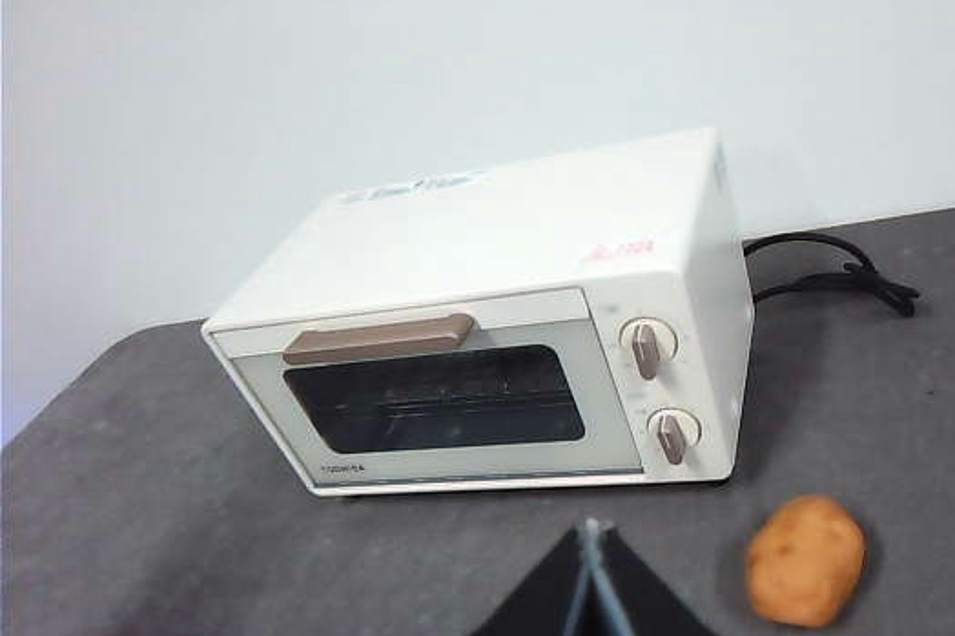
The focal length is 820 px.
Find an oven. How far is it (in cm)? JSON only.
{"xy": [494, 325], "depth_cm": 53.4}
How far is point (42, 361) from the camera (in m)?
1.185
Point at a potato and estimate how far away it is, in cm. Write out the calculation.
Position in the image: (808, 562)
Edges: (794, 626), (815, 495)
Apparent span = √((815 − 794)² + (626 − 495)²) = 133 px
Real span ≈ 8.2 cm
Distance = focal length × real span ÷ apparent span = 820 × 8.2 ÷ 133 = 50.6 cm
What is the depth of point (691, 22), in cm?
75.2
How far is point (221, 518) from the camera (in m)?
0.743
